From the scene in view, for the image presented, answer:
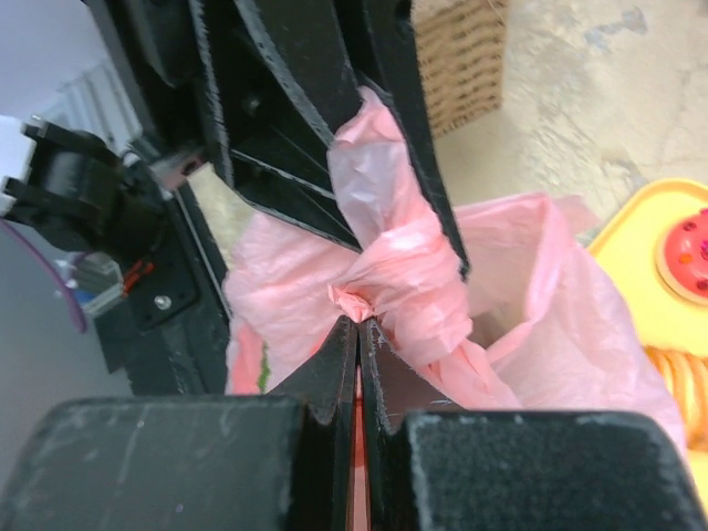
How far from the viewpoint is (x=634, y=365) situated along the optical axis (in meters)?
0.165

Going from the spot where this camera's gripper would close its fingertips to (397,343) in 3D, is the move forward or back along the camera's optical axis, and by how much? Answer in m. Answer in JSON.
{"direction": "back", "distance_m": 0.020}

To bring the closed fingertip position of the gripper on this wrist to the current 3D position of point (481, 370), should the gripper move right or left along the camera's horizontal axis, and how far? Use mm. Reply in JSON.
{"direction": "right", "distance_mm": 40}

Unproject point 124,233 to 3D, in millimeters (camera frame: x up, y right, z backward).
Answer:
(35, -222, -402)

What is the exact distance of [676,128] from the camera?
14.27 inches

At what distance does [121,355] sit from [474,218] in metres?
0.387

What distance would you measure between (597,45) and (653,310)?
0.256 m

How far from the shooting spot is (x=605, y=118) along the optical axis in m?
0.381

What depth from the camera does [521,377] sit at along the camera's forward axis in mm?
172

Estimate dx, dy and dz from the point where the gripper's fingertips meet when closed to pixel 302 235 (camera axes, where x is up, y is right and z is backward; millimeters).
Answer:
(31, -20, -3)

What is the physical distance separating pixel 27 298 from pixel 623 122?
0.633 metres

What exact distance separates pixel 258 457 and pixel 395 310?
100mm

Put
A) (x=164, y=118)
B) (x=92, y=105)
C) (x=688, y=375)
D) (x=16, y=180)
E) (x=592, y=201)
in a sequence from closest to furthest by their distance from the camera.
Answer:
(x=164, y=118) < (x=688, y=375) < (x=16, y=180) < (x=592, y=201) < (x=92, y=105)

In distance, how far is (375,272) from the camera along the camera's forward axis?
0.407ft

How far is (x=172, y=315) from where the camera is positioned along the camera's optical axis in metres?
0.421

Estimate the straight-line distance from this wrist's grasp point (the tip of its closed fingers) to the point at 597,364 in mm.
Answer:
97

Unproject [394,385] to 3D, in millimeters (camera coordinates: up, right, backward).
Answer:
(-22, 6, -86)

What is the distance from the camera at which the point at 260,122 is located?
0.128 m

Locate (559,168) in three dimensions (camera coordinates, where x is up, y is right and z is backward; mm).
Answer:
(90, 171, -378)

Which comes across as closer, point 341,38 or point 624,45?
point 341,38

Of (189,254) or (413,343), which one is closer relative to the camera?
(413,343)

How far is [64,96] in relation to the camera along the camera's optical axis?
1.893 ft

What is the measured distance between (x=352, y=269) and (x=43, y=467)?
99mm

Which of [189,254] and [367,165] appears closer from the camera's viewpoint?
[367,165]

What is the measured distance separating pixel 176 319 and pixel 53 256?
19.5 cm

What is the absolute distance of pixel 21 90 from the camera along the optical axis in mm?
558

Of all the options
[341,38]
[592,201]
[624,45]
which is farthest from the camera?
[624,45]
